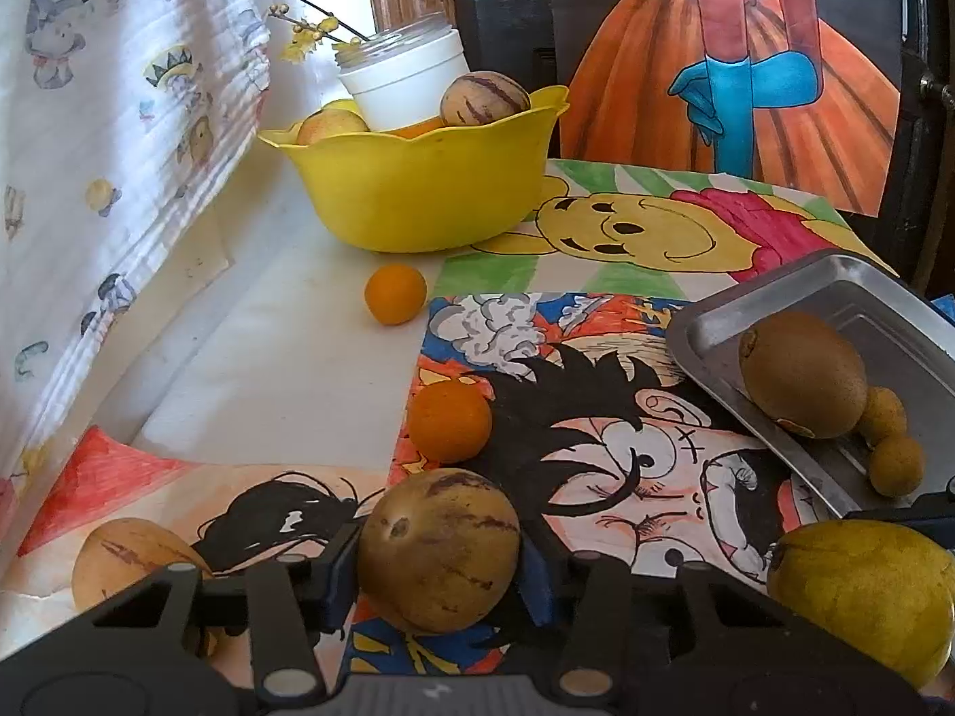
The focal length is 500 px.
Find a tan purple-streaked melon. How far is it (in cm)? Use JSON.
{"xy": [439, 551], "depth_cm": 11.9}
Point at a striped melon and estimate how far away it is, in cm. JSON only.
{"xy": [485, 99], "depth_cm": 23.6}
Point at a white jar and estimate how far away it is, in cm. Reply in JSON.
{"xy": [404, 79], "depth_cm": 25.0}
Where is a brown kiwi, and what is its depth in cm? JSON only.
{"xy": [801, 374], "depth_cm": 15.9}
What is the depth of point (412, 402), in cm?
19.4
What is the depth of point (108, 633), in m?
0.06
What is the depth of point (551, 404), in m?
0.22
